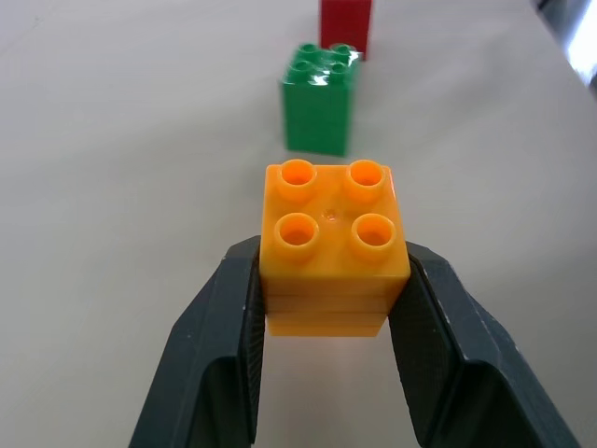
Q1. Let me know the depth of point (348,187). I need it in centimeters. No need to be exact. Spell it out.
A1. Nine centimetres.

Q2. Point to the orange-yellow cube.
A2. (332,252)

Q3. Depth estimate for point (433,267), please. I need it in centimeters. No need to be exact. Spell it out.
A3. Eight centimetres.

